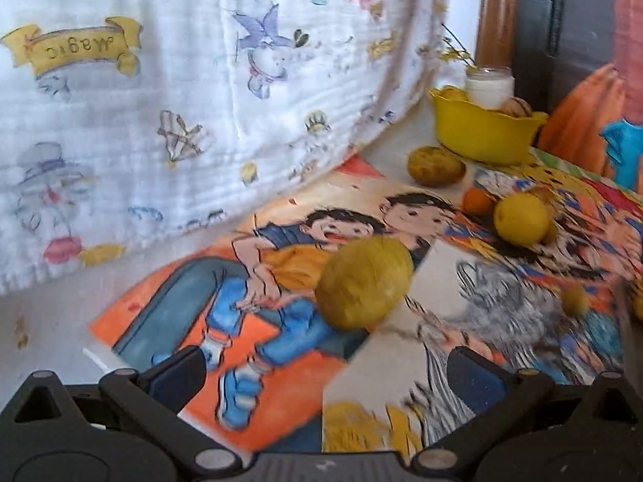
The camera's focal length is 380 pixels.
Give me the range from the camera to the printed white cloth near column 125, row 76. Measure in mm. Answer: 151 mm
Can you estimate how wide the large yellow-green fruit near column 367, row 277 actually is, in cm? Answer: 4.9 cm
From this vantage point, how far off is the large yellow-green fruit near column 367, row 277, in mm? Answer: 223 mm
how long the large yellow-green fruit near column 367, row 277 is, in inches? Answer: 2.7 in
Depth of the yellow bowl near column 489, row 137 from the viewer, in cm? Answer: 52.5 cm
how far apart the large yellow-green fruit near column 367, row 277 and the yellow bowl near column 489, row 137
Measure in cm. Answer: 42.6 cm
